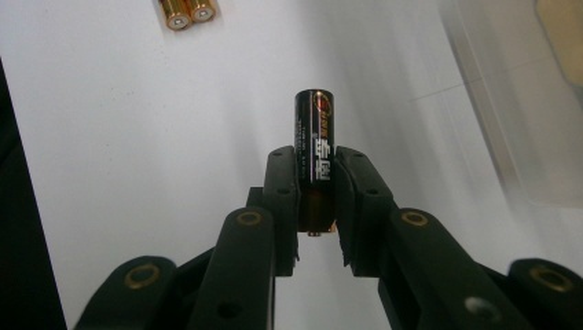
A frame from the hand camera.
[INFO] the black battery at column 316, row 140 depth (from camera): 10.1 cm
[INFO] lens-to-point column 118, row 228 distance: 15.4 cm
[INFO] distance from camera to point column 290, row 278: 15.5 cm
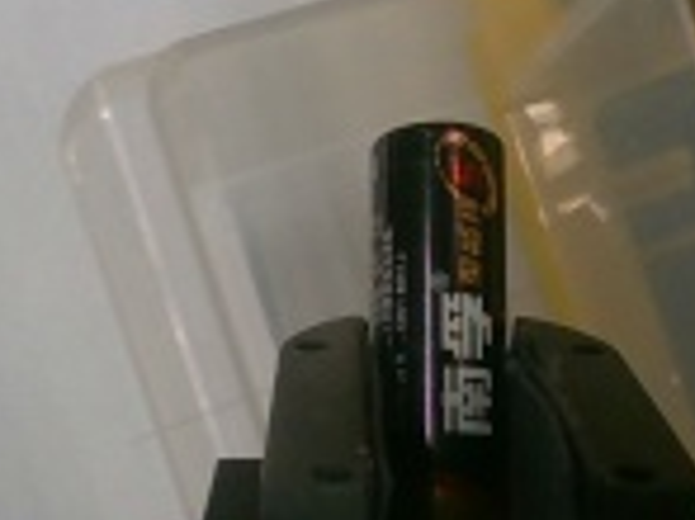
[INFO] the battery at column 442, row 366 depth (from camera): 10.1 cm
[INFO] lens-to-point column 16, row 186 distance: 22.0 cm
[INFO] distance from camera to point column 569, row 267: 21.0 cm
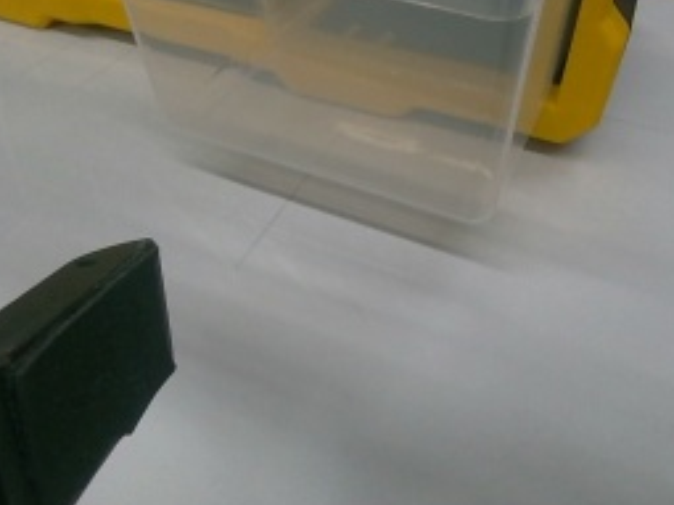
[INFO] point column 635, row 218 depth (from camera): 19.0 cm
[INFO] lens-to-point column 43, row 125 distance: 24.0 cm
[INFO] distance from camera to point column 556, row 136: 20.4 cm
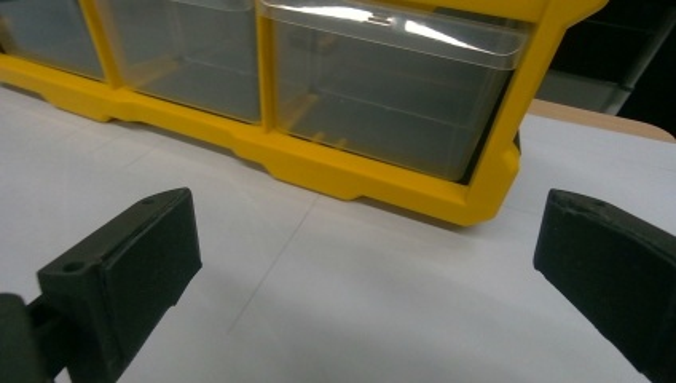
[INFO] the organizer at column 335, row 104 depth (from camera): 18.1 cm
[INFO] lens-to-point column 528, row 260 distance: 17.9 cm
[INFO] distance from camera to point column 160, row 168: 21.2 cm
